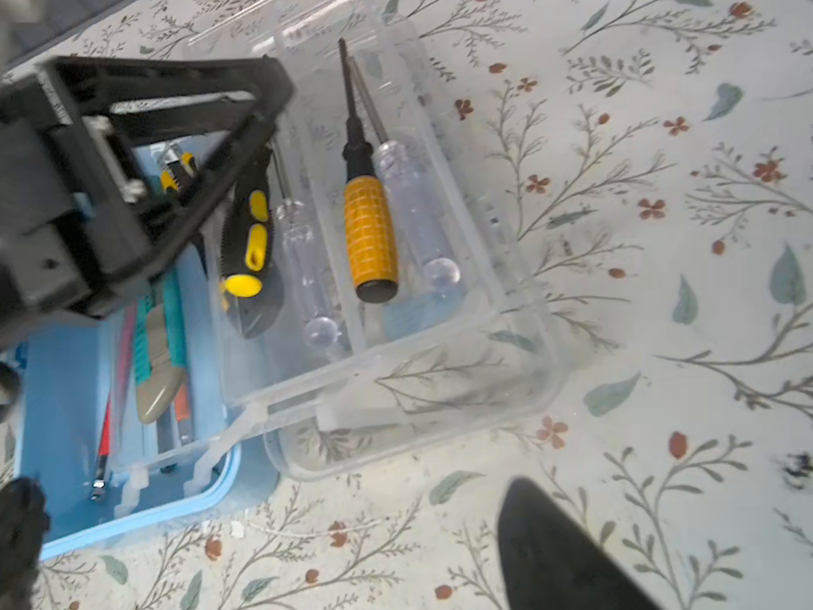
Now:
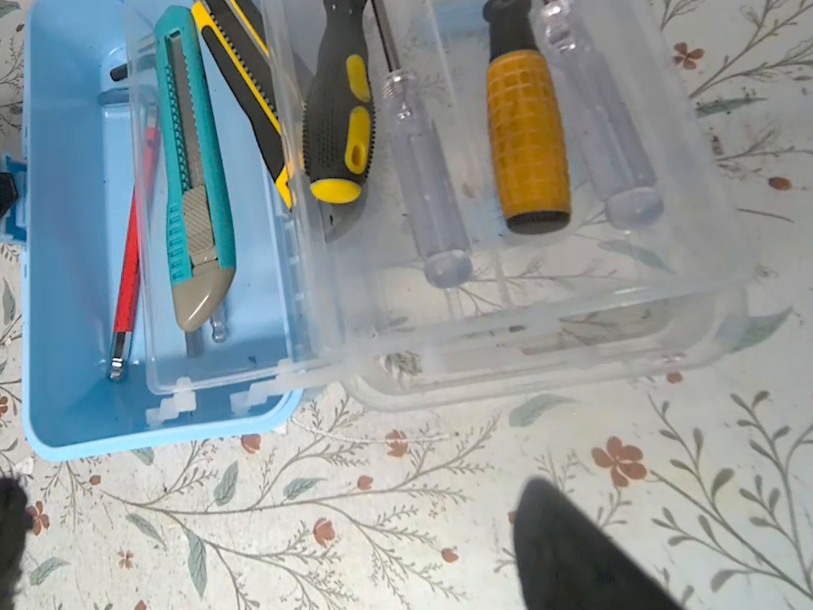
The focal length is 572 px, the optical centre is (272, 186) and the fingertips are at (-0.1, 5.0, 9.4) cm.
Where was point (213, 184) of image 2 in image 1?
[170, 303]
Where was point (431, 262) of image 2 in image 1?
[307, 329]
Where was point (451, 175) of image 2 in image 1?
[334, 271]
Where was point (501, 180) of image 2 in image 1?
[350, 263]
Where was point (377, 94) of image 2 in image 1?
[274, 217]
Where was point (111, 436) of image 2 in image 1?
[84, 529]
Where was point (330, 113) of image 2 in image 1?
[236, 230]
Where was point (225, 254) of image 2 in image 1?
[177, 356]
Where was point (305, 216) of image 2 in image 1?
[228, 315]
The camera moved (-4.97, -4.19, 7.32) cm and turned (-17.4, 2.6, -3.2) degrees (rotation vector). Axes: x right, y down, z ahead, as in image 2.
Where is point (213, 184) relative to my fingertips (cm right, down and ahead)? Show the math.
Match in image 1: (170, 303)
Lens distortion: small
With the camera's turn undone = (170, 303) rotated by (17.4, -2.6, 3.2) degrees = (143, 121)
Parallax in x = 143 - 213 = -70 px
Pixels from centre = 143 - 272 = -129 px
Depth = (focal length × move right - pixels from centre × move ahead) / parallax = (572 × (-4.97) - (-129) × 7.32) / (-70) = (-2842.84 - (-944.28)) / (-70) = -1898.56 / (-70) = 27.1 cm
Right of the camera = (x - centre x) × depth / focal length = (213 - 272) × 27.1 / 572 = -2.8 cm
Down from the camera = (y - centre y) × depth / focal length = (184 - 186) × 27.1 / 572 = -0.1 cm
From the fingertips = (right, down, depth) - fingertips = (-2.8, -0.1, 27.1) - (-0.1, 5.0, 9.4) = (-2.7, -5.1, 17.7) cm
Between the fingers? no
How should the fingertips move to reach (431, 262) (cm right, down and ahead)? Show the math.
Match in image 1: (307, 329)
Lens distortion: small
With the camera's turn undone = (307, 329) rotated by (17.4, -2.6, 3.2) degrees = (277, 153)
Parallax in x = 277 - 431 = -154 px
Pixels from centre = 277 - 272 = 5 px
Depth = (focal length × move right - pixels from centre × move ahead) / parallax = (572 × (-4.97) - 5 × 7.32) / (-154) = (-2842.84 - 36.6) / (-154) = -2879.44 / (-154) = 18.7 cm
Right of the camera ≈ 5.2 cm
Down from the camera ≈ 2.3 cm
From the fingertips = (right, down, depth) - fingertips = (5.2, 2.3, 18.7) - (-0.1, 5.0, 9.4) = (5.3, -2.7, 9.3) cm
Between the fingers? no
